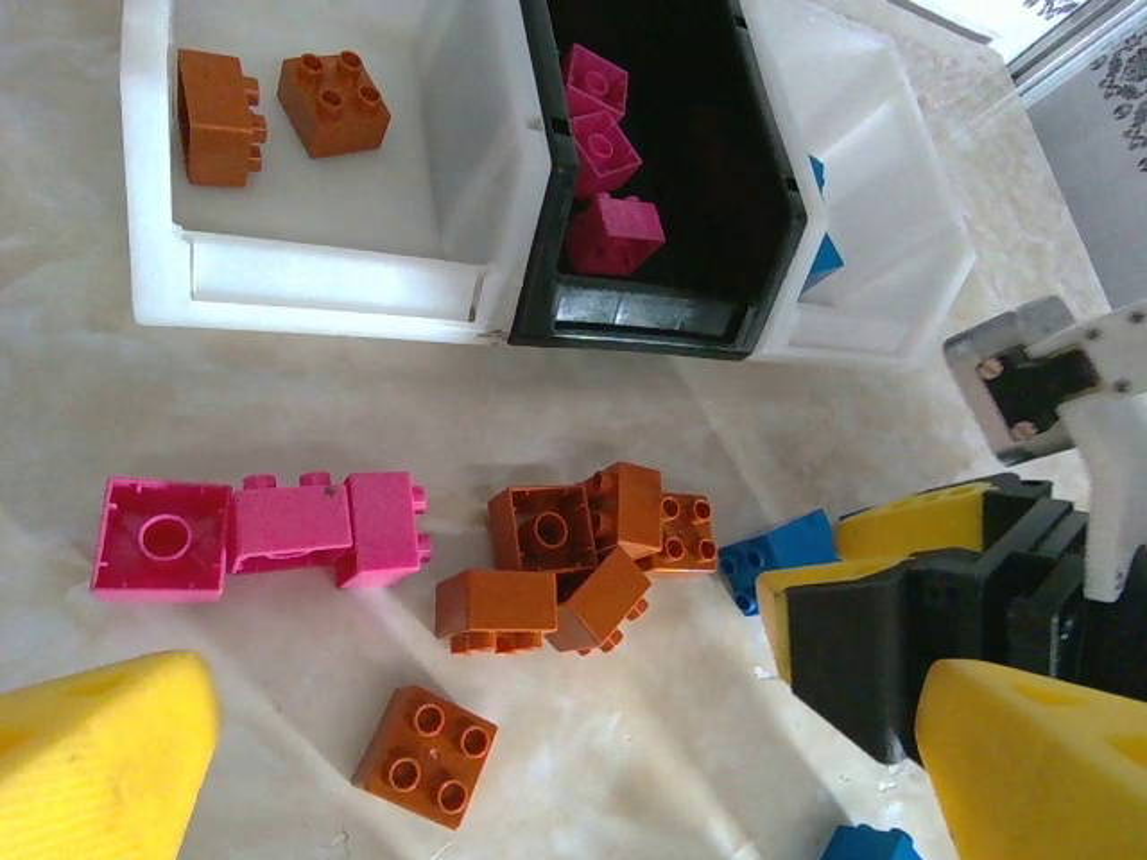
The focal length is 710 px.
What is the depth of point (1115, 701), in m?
0.077
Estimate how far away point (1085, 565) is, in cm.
18.5
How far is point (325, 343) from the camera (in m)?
0.259
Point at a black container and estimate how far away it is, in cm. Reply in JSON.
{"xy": [719, 180], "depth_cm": 32.4}
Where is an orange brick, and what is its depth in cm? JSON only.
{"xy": [423, 760], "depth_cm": 20.8}
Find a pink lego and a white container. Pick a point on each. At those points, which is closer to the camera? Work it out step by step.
Pink lego: pixel (162, 550), depth ≈ 19.4 cm
White container: pixel (400, 240), depth ≈ 28.7 cm
Compare the depths: 19.4 < 28.7
Answer: pink lego
